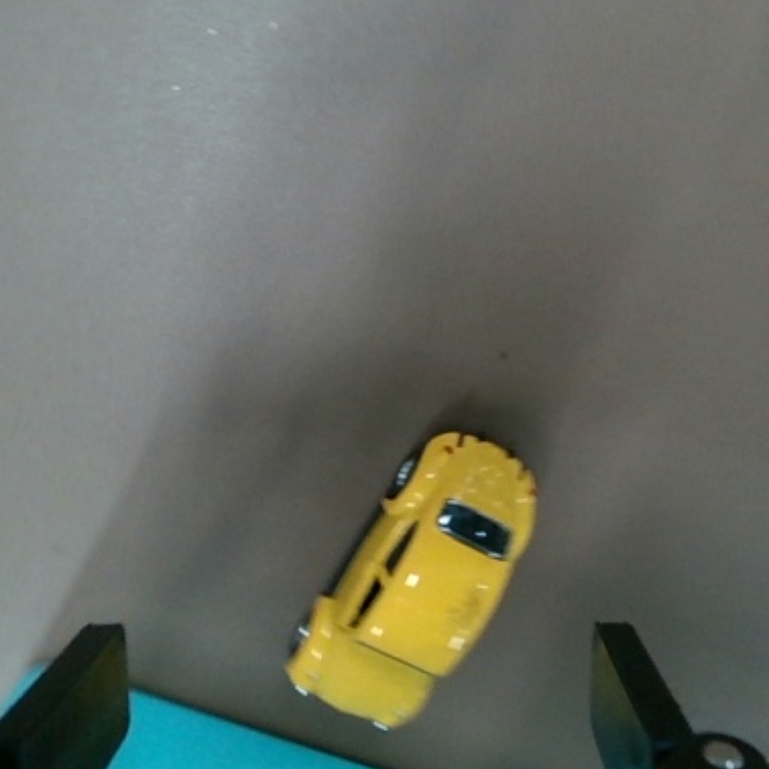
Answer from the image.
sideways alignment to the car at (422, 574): right: 1.3 cm
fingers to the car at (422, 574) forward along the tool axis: 6.4 cm
